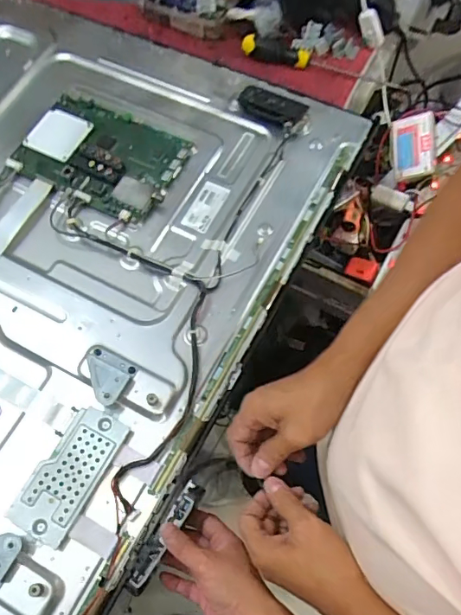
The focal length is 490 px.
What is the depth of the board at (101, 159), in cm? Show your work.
Edges: (34, 126), (169, 189)
Physical size ≈ 20.5 cm
Size in the image = √((169 − 34)² + (189 − 126)²) = 149 px
Depth = focal length × physical size / size in the image = 490 × 20.5 / 149 = 67.4 cm
